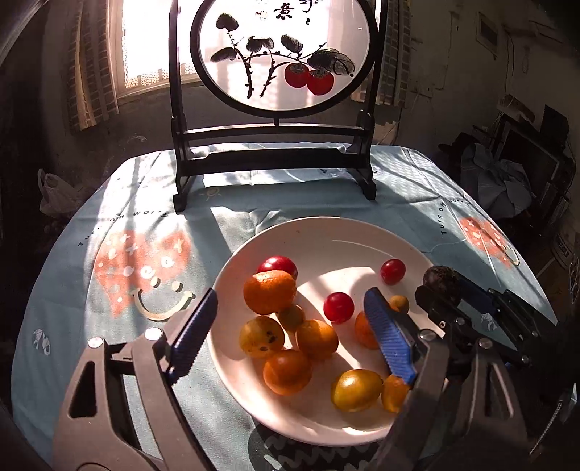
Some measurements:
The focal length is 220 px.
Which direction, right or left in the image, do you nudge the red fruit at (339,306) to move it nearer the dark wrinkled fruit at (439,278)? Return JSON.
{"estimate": "right"}

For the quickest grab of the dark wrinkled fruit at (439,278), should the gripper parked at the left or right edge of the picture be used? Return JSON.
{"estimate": "right"}

